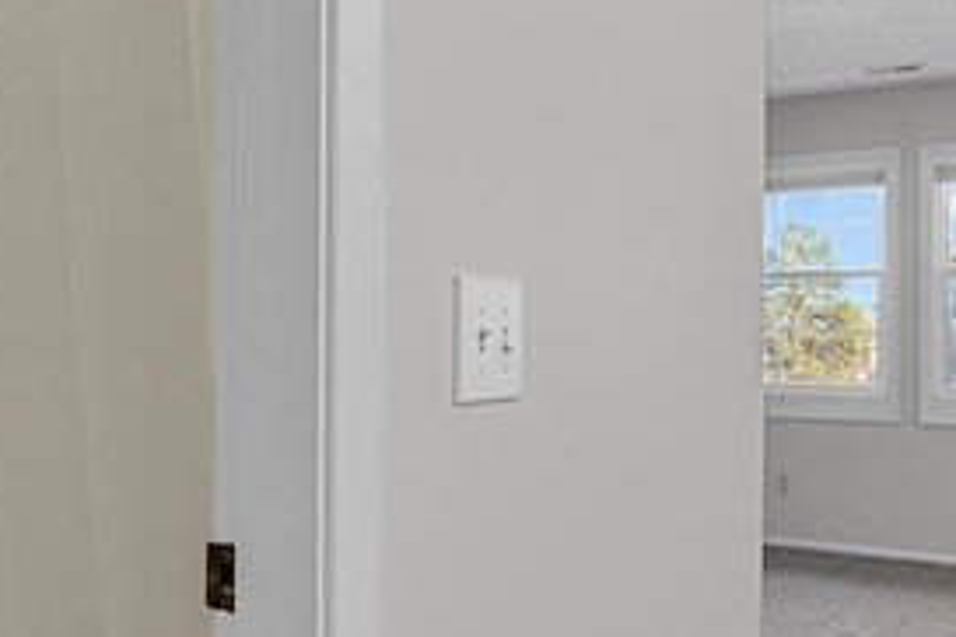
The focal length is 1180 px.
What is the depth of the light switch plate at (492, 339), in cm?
117.8
